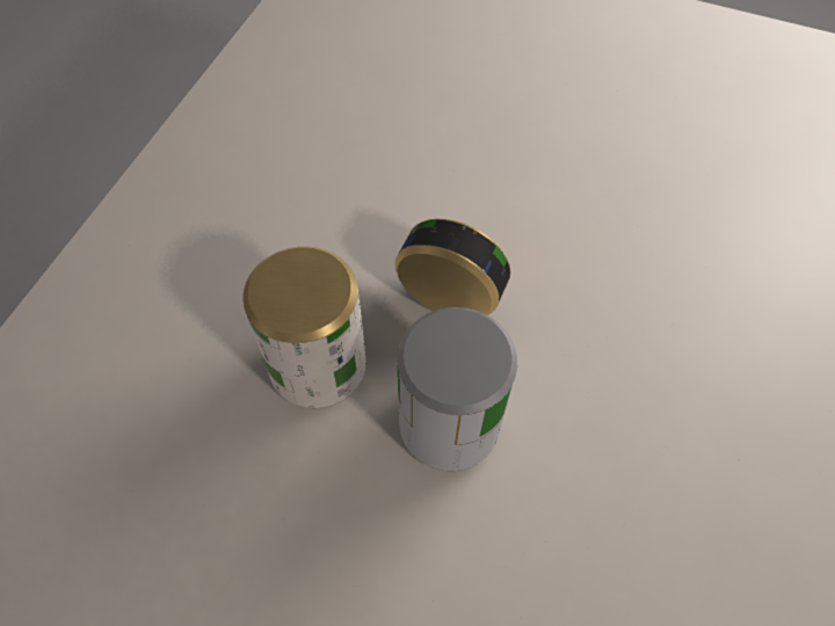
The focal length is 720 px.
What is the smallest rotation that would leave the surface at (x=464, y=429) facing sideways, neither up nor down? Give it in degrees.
0
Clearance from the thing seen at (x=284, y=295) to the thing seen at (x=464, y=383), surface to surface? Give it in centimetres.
3.7
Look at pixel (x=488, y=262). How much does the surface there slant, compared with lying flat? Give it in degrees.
42
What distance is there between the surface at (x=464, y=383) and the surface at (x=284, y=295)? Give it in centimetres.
12.8
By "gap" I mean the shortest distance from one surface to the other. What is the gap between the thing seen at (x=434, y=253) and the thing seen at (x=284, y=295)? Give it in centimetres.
4.9
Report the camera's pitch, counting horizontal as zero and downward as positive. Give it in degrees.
59
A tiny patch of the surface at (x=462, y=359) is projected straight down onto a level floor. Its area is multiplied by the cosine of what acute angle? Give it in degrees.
0
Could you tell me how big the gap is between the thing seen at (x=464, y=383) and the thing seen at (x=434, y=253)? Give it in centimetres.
4.6
